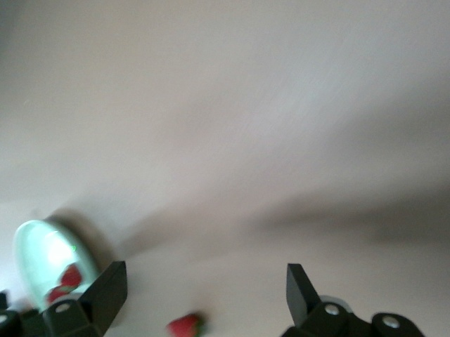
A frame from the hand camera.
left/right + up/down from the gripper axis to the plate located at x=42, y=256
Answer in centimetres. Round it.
29 to the left, then 12 down
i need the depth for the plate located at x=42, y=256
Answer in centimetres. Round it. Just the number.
45
